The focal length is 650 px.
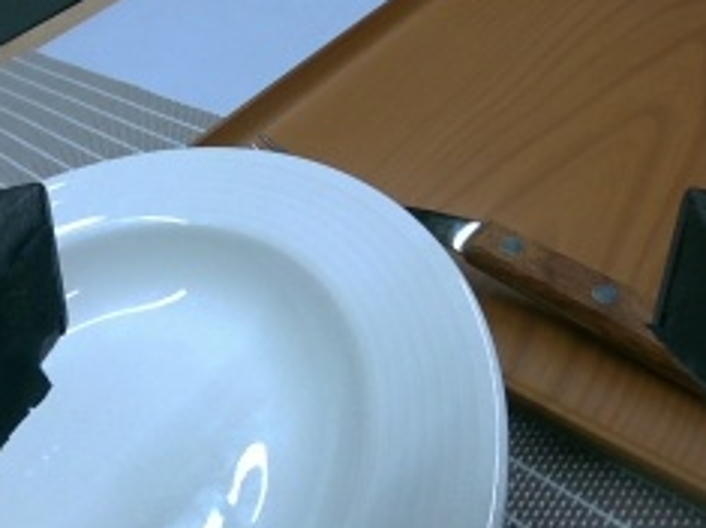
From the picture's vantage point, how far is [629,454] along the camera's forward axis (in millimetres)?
151

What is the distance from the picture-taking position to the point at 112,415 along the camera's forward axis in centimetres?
18.4

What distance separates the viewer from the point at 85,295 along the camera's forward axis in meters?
0.210

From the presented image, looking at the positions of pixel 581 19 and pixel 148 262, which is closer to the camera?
pixel 148 262

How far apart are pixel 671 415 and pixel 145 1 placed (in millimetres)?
419

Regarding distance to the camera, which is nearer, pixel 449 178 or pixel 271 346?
pixel 271 346

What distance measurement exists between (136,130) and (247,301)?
15.6 centimetres

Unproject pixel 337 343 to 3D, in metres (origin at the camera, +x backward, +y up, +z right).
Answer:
(-0.169, -0.020, -0.004)

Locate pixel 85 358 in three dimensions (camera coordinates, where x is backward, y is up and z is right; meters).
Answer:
(-0.200, -0.030, -0.084)

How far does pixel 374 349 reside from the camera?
6.22 inches

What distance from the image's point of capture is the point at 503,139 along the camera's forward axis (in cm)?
24.4

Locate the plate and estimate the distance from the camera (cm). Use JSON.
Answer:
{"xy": [250, 373], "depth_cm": 18.4}

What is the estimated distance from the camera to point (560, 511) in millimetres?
151

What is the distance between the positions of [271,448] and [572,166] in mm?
138

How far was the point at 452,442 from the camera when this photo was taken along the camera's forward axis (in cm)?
13.5

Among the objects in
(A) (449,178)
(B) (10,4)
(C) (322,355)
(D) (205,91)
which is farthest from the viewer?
(B) (10,4)

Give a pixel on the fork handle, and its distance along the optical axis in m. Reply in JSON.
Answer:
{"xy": [563, 292], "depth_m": 0.169}

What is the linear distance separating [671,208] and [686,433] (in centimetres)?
7.8

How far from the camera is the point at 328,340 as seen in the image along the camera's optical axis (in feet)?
0.564
